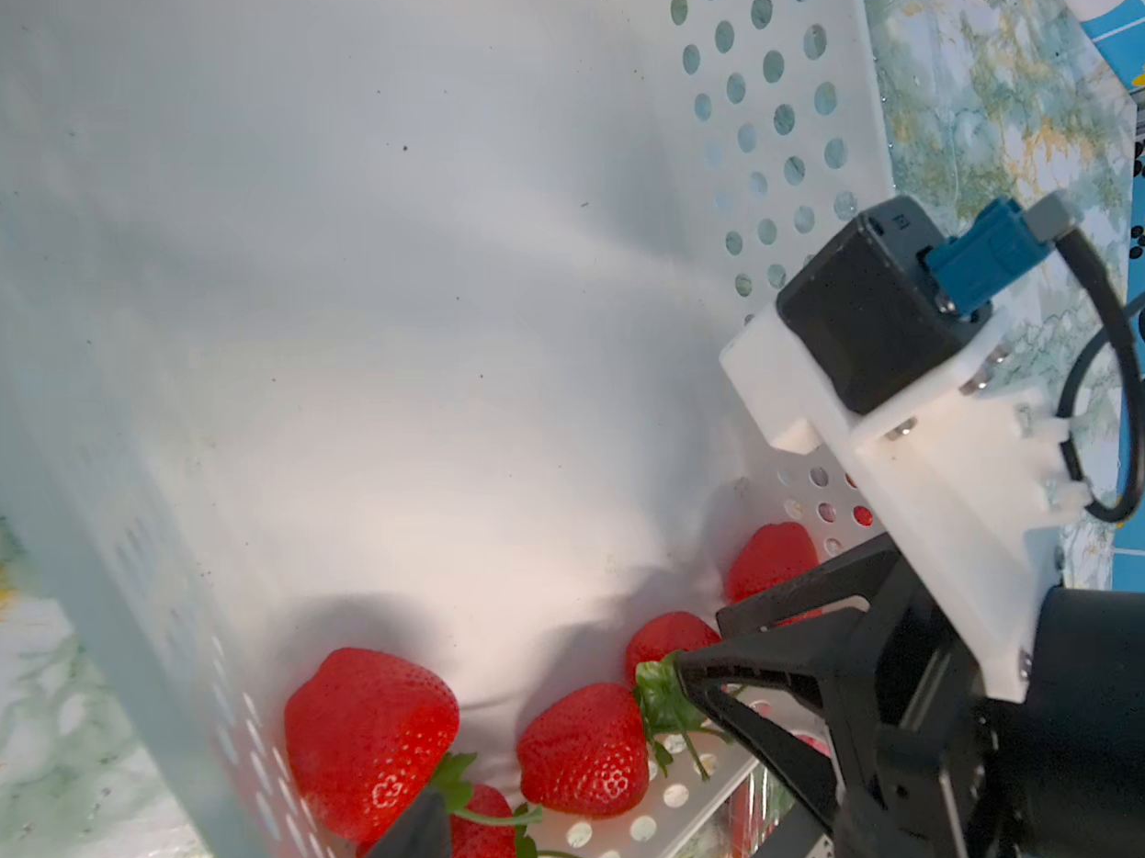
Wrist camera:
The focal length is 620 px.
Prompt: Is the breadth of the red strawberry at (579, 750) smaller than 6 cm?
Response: yep

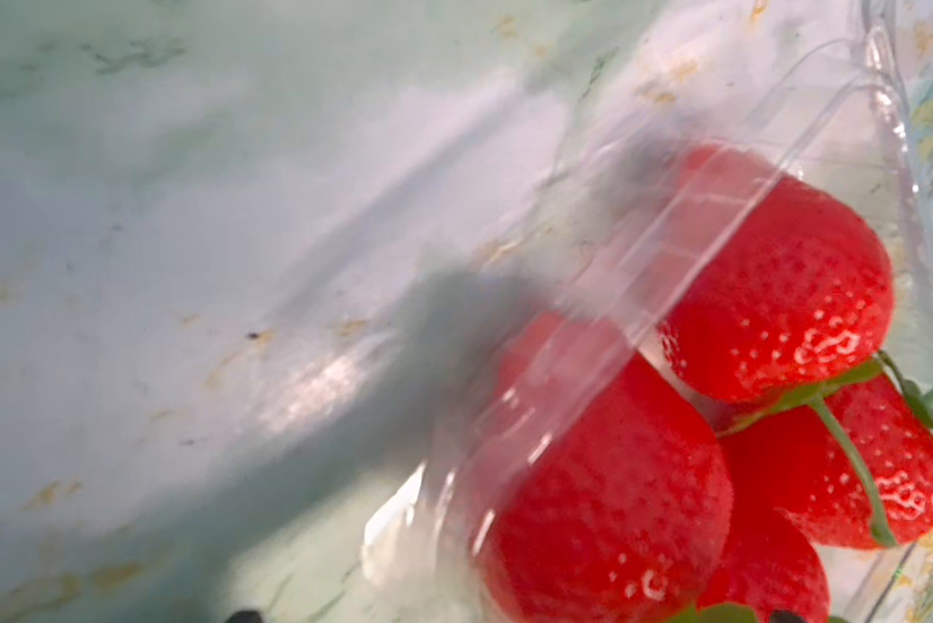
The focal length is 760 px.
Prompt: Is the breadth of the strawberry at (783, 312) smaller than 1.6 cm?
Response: nope

